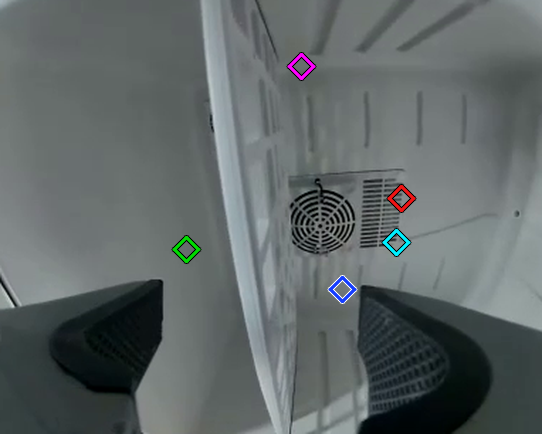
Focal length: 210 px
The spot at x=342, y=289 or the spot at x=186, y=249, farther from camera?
the spot at x=342, y=289
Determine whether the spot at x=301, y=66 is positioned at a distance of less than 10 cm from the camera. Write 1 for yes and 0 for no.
0
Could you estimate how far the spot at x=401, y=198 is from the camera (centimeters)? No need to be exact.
about 23 cm
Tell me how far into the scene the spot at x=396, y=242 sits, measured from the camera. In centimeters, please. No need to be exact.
about 26 cm
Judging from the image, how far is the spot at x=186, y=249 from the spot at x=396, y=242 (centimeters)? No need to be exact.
about 26 cm
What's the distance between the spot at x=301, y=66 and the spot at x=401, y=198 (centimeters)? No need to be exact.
about 19 cm
